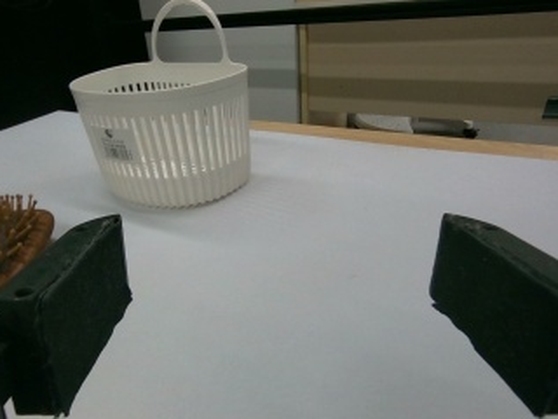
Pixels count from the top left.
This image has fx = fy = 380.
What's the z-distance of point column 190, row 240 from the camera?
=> 27.5 cm
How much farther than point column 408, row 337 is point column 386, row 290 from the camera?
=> 3.0 cm
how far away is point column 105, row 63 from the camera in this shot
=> 144.6 cm
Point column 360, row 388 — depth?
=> 17.0 cm
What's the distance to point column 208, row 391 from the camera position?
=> 16.9 cm
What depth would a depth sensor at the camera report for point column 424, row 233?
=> 27.2 cm
